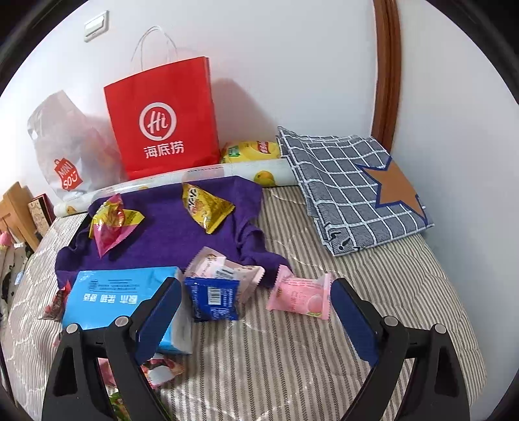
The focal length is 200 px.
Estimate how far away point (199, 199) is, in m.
0.297
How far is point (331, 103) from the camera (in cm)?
44.7
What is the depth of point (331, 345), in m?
0.177
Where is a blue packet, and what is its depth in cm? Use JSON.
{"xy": [212, 298], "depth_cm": 18.7}
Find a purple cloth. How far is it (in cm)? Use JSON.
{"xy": [169, 227], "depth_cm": 31.6}
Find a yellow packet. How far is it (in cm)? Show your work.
Position in the image: (204, 207)
Edges: (196, 222), (210, 193)
Apparent size = √((210 − 196)² + (222 − 193)²) = 32 px
Physical size ≈ 5.1 cm
Depth = focal length × physical size ÷ apparent size = 200 × 5.1 ÷ 32 = 31.9 cm
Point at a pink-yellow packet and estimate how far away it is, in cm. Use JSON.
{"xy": [110, 223], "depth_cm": 26.1}
